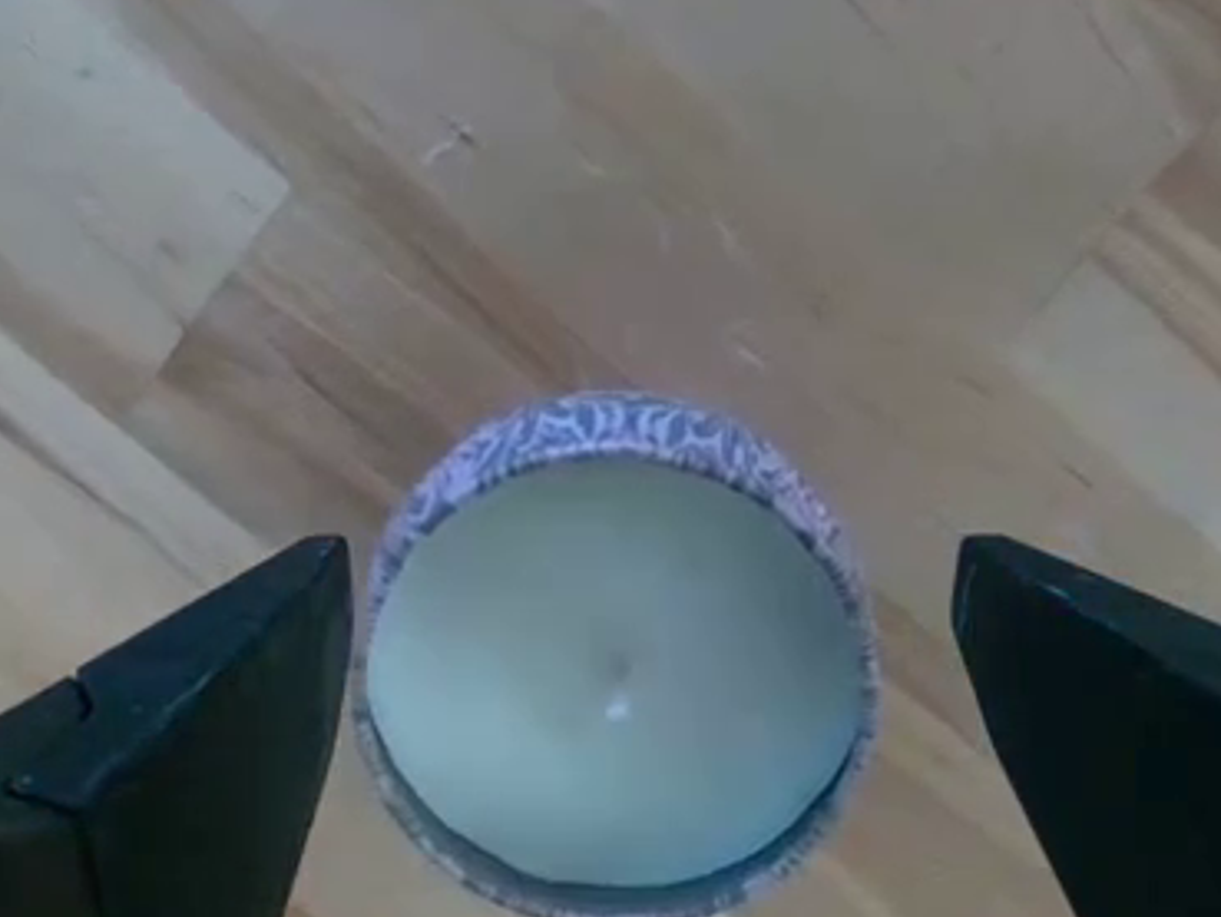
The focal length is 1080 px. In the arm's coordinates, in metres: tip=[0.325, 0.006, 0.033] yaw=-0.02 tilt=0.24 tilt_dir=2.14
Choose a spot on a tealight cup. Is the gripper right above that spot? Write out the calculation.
Tealight cup: pixel (620, 667)
Where the gripper would land: (676, 572)
Offset right in the image: about -0.006 m
Offset up in the image: about -0.010 m
Image right, in the arm's axes = (cos(yaw), sin(yaw)) = (cos(-0.02), sin(-0.02)) = (1.000, -0.020)
Image up, in the arm's axes = (-sin(yaw), cos(yaw)) = (0.020, 1.000)
Move = offset right * image right + offset up * image up = -0.006 * (1.000, -0.020) + (-0.010) * (0.020, 1.000) = (-0.006, -0.010) m
Target = tip + move = (0.325, 0.006) + (-0.006, -0.010) = (0.319, -0.004) m
Distance to move = sqrt((-0.006)^2 + (-0.010)^2) = 0.012 m
Lined up (within 0.02 m)? 0.012 < 0.02, so yes
